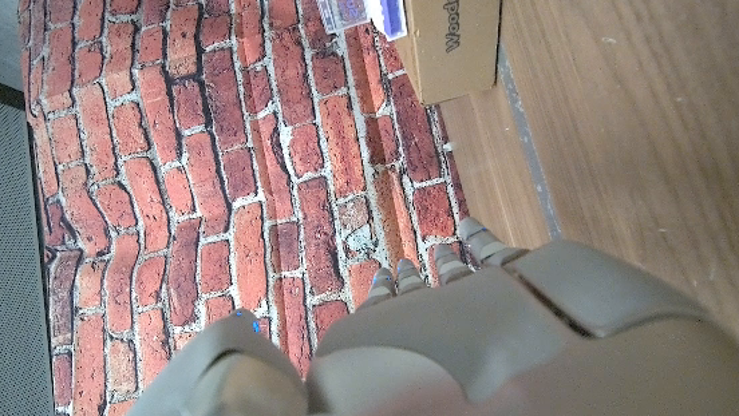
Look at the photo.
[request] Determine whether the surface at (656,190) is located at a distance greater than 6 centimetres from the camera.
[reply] yes
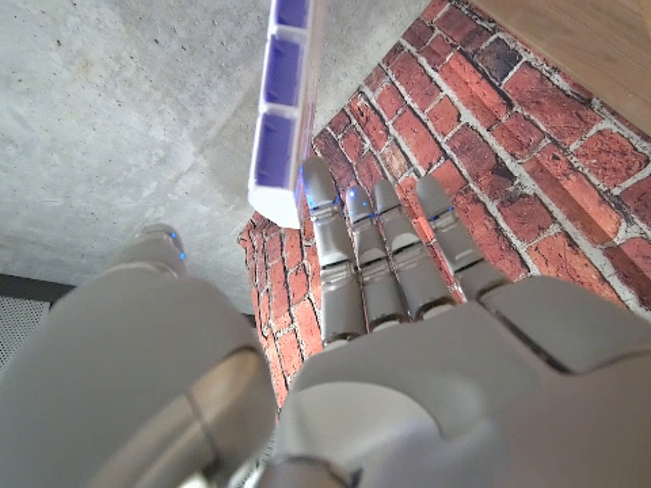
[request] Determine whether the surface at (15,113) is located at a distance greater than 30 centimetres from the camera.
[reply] yes
